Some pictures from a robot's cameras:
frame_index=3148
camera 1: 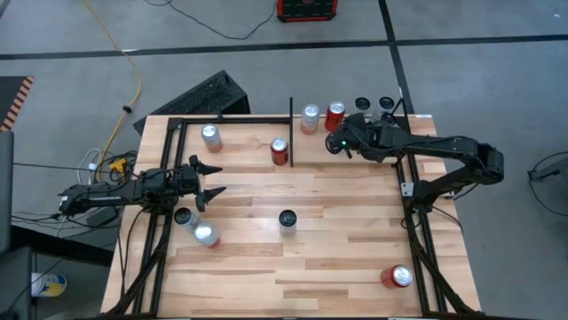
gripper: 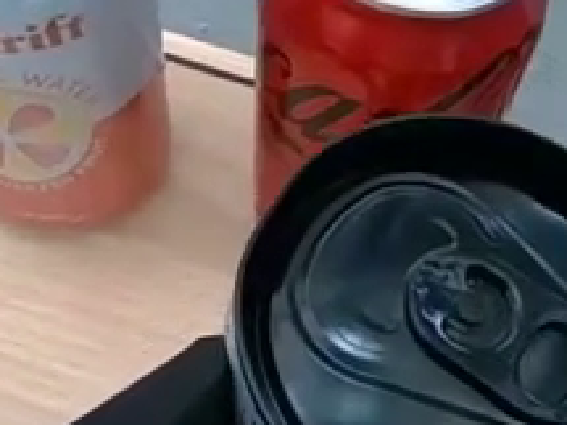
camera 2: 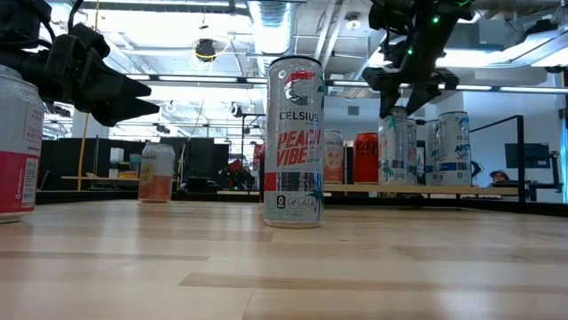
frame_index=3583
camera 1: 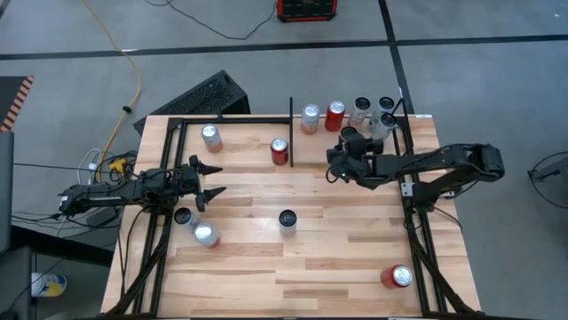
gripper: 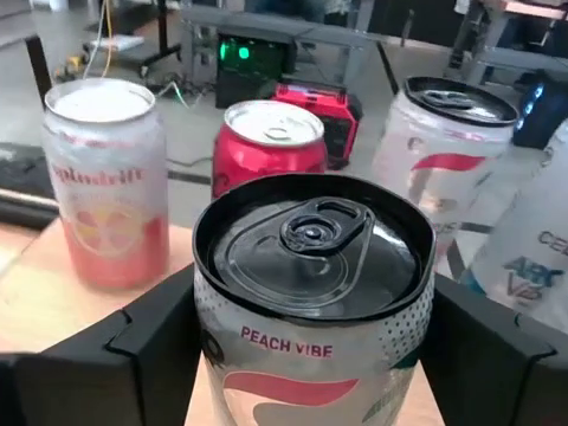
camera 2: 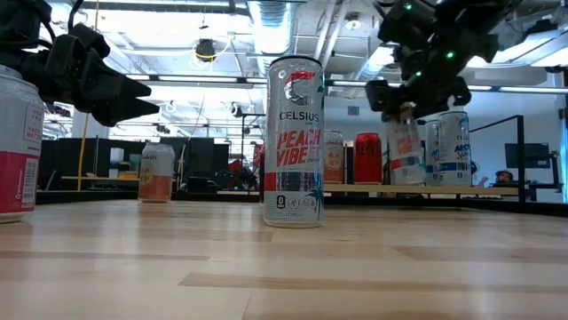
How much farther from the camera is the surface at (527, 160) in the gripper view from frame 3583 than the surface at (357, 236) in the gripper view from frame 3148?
101.1 in
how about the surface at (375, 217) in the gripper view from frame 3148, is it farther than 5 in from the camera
nope
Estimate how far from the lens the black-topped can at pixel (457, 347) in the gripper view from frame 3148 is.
3.5 in
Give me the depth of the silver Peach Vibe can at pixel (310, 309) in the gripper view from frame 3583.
2.9 in
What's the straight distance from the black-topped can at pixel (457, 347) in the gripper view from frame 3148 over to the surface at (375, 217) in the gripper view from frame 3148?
0.7 in
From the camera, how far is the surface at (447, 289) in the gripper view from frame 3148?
3.7 in
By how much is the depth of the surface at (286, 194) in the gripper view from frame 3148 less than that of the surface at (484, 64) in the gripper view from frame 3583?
107.0 in
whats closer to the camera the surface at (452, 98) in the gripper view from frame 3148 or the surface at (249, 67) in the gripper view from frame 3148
the surface at (452, 98) in the gripper view from frame 3148
